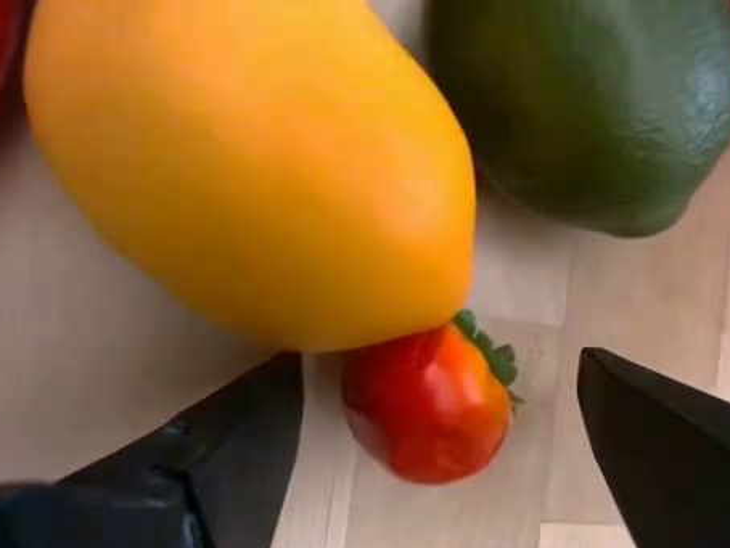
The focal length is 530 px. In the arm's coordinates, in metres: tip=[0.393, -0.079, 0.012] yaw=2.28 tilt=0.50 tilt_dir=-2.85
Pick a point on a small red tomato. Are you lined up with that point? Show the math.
Small red tomato: at (426, 380)
Spot straight below the gripper: (435, 379)
Offset right in the picture ≈ -0.007 m
Offset up in the picture ≈ 0.001 m
Picture right, in the arm's axes = (cos(yaw), sin(yaw)) = (cos(2.28), sin(2.28)) = (-0.651, 0.759)
Picture up, in the arm's axes = (-sin(yaw), cos(yaw)) = (-0.759, -0.651)
Move = offset right * picture right + offset up * picture up = -0.007 * (-0.651, 0.759) + 0.001 * (-0.759, -0.651) = (0.004, -0.006) m
Target = tip + move = (0.393, -0.079) + (0.004, -0.006) = (0.397, -0.085) m
Distance to move = sqrt(0.004^2 + (-0.006)^2) = 0.007 m
Lined up (within 0.02 m)? 0.007 < 0.02, so yes
